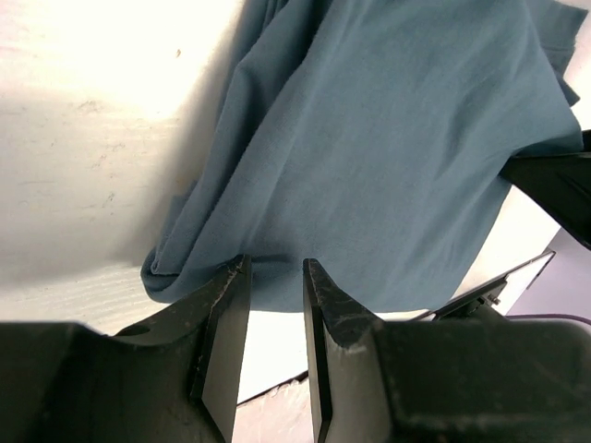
<question>between the surface at <207, 413> and the surface at <295, 380> which is further from camera
1. the surface at <295, 380>
2. the surface at <207, 413></question>
<answer>1</answer>
<question>distance the surface at <207, 413> and the surface at <473, 209>
1. 5 in
2. 7 in
3. 3 in
4. 10 in</question>
<answer>4</answer>
<question>Looking at this photo, what's the depth of the surface at <153, 199>?
1. 5 in
2. 3 in</question>
<answer>1</answer>
<question>Tell me the distance from the viewpoint to the surface at <473, 209>.
1. 44 in
2. 17 in
3. 11 in
4. 27 in</question>
<answer>3</answer>
